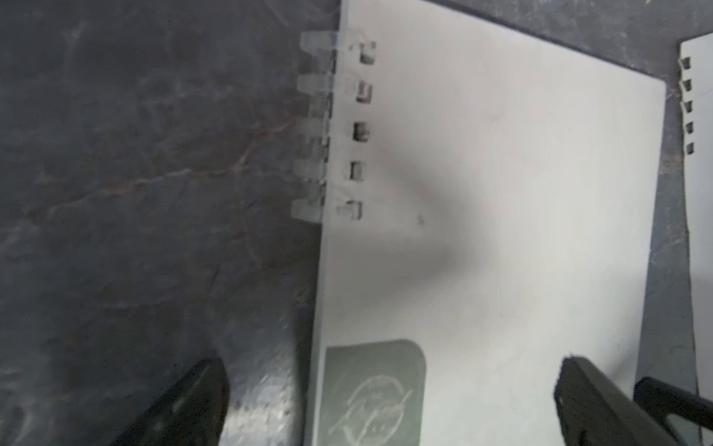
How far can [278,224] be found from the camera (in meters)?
0.105

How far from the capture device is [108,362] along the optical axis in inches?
3.80

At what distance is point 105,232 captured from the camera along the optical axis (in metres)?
0.091

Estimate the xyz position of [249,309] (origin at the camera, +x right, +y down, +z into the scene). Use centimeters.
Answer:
(-2.7, 2.0, 10.7)

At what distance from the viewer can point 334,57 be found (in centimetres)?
10.2

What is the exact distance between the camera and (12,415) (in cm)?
9.2

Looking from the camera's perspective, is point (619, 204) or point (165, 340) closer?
point (165, 340)

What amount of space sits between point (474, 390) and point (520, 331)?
0.026m

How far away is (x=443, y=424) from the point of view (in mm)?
140

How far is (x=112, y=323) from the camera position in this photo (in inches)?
3.74

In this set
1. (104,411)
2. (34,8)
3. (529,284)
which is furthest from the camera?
(529,284)

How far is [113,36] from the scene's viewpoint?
0.083m

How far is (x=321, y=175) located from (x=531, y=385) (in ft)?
0.373

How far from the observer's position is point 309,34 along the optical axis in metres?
0.098

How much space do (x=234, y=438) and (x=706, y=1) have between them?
25.3 cm

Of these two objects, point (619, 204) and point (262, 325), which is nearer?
point (262, 325)

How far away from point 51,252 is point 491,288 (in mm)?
123

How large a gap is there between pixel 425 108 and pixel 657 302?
0.506 ft

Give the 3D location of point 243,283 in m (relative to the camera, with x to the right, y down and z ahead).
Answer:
(-0.028, 0.013, 0.105)

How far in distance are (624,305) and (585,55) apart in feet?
0.340

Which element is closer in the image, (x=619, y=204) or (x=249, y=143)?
(x=249, y=143)

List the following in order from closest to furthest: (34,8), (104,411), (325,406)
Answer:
(34,8) < (104,411) < (325,406)

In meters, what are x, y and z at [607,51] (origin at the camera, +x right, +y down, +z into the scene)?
(0.100, -0.064, 0.142)
